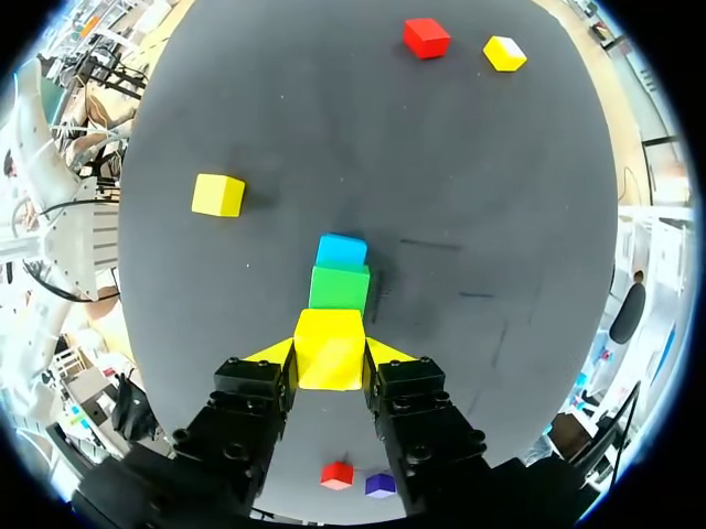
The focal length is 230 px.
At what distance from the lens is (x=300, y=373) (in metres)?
0.096

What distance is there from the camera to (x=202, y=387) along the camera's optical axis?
0.721 feet

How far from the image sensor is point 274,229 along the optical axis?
182 mm

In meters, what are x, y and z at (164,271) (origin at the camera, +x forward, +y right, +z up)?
(0.203, -0.185, -0.017)

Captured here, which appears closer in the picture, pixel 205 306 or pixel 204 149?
pixel 204 149

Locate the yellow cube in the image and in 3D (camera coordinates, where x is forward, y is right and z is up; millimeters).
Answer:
(329, 337), at (94, -3, -34)

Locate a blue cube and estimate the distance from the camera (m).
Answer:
(341,251), 0.148 m

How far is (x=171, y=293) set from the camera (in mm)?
205

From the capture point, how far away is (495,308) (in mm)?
169

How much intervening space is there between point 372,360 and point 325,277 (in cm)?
5.4

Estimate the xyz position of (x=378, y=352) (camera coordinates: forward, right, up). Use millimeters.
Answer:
(85, 17, -38)

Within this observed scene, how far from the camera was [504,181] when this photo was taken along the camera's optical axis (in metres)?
0.154

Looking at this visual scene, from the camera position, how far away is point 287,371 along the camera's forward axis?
0.247ft

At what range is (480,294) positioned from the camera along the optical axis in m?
0.169

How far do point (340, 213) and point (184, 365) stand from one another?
0.255 metres

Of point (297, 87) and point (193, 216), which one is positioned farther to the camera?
point (193, 216)

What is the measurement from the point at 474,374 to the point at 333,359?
17.7 cm

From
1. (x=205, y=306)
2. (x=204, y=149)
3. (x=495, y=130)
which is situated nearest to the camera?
(x=495, y=130)

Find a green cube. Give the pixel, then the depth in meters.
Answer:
(339, 287), 0.122 meters

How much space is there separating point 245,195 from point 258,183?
0.016 meters
